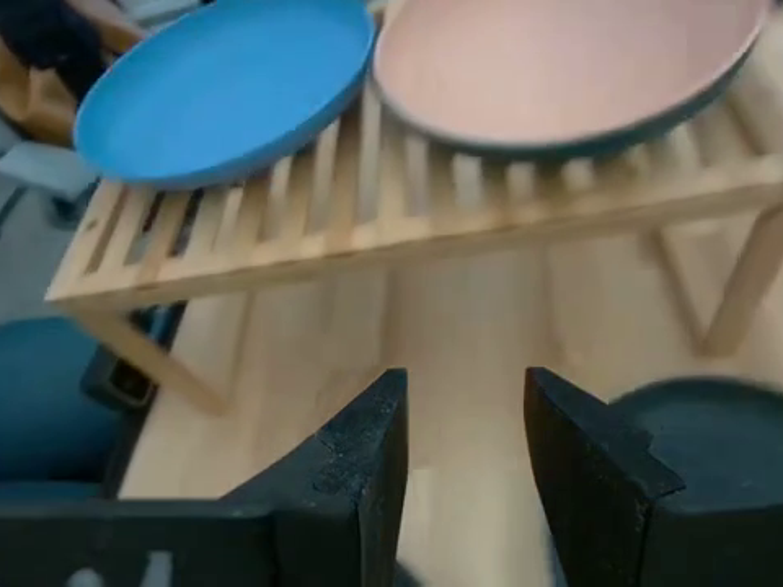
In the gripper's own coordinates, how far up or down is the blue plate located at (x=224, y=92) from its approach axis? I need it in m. 0.060 up
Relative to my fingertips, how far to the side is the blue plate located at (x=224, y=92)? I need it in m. 0.142 to the left
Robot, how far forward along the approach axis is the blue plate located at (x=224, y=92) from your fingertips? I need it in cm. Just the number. 28.3
